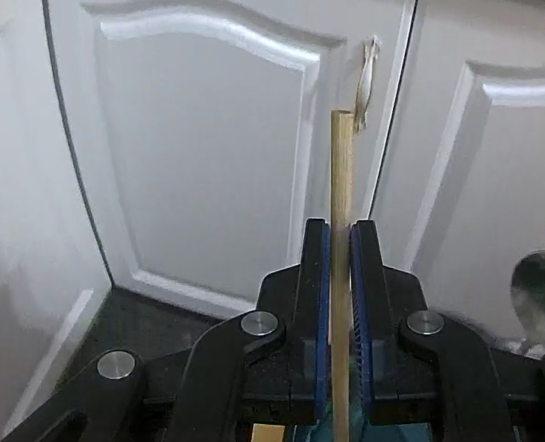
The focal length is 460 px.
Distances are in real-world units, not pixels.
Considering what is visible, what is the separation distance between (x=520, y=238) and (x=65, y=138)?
66.5 cm

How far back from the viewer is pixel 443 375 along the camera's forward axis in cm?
6.9

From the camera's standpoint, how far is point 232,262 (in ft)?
2.43

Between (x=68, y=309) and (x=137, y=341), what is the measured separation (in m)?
0.15

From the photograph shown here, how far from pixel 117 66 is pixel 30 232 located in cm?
27.5

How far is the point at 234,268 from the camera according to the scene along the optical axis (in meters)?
0.75

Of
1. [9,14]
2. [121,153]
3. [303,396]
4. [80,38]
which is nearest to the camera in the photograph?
[303,396]

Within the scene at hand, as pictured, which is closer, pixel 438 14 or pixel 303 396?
pixel 303 396

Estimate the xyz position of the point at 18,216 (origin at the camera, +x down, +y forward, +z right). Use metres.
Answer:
(0.011, 0.573, -0.354)

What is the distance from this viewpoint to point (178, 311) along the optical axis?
2.957 feet

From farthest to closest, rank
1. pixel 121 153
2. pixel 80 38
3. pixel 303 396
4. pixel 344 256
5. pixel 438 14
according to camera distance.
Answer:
pixel 121 153 > pixel 80 38 > pixel 438 14 > pixel 344 256 > pixel 303 396

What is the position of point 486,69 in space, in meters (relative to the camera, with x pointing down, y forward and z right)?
(-0.150, 0.413, 0.218)

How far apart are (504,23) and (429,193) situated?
231 millimetres

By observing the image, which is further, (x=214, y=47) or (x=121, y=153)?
(x=121, y=153)

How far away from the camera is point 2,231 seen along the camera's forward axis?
21.45 inches

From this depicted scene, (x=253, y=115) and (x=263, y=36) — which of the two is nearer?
(x=263, y=36)

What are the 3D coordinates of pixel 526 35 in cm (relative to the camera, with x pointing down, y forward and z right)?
(-17.6, 37.3, 24.9)

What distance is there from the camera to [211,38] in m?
0.47

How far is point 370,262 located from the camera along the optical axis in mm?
102

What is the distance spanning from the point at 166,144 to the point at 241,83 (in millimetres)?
155

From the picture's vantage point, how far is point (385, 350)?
0.08 metres

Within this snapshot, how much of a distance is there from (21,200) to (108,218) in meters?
0.20

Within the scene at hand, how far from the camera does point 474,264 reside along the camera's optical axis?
0.61 meters
